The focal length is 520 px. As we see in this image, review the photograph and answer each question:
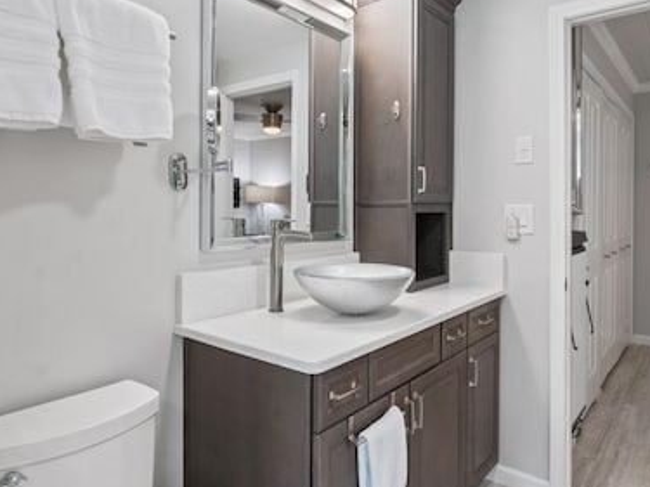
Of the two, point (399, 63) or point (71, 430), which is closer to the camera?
point (71, 430)

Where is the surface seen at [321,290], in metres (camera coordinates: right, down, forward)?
(-0.01, 0.15, 1.77)

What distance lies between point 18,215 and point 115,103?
371 millimetres

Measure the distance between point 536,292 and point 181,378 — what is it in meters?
1.52

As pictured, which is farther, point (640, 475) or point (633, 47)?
point (633, 47)

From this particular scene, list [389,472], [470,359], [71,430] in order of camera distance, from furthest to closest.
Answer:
[470,359] → [389,472] → [71,430]

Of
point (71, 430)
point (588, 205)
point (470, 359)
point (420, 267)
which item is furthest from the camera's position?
point (588, 205)

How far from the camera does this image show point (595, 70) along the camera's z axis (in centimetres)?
307

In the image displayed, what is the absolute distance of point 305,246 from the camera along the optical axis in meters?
2.20

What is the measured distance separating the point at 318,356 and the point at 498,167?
1434mm

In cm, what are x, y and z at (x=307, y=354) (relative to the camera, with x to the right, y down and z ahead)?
(-4, 28, 137)

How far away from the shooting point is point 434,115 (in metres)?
2.33

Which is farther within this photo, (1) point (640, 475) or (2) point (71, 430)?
(1) point (640, 475)

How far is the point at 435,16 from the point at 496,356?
1574mm

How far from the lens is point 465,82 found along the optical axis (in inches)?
95.9

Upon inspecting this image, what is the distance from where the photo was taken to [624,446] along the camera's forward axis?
9.03ft

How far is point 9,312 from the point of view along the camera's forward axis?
130cm

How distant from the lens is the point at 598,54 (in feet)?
10.4

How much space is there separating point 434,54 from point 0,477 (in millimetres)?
2150

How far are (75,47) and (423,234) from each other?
5.82 ft

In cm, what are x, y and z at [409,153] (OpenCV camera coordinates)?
(37, -40, 221)

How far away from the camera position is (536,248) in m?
2.26

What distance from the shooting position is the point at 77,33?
4.07 ft
